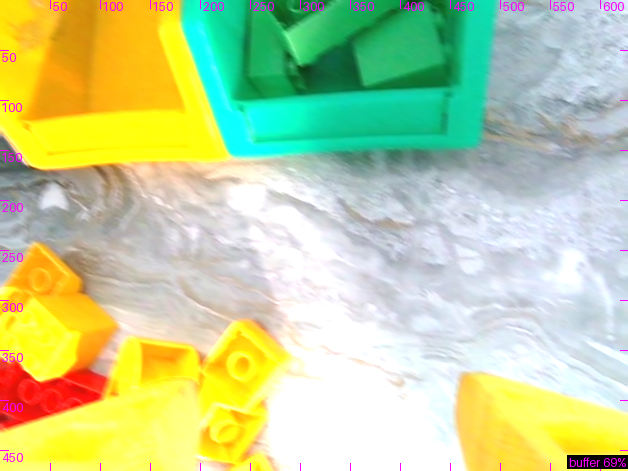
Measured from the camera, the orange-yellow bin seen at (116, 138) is 23.3 cm away.
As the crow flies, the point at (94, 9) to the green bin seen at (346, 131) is 20.2 cm.
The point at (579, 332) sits 20.5 cm from the camera.
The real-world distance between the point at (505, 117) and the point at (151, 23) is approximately 21.7 cm.
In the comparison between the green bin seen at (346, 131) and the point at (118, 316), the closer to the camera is the green bin seen at (346, 131).
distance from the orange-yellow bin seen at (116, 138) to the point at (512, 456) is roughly 22.8 cm
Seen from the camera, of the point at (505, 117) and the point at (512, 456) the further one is the point at (505, 117).
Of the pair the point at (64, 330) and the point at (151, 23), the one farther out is the point at (151, 23).
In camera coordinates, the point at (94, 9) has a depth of 28.6 cm.
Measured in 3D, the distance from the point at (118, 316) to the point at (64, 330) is 3.9 cm.
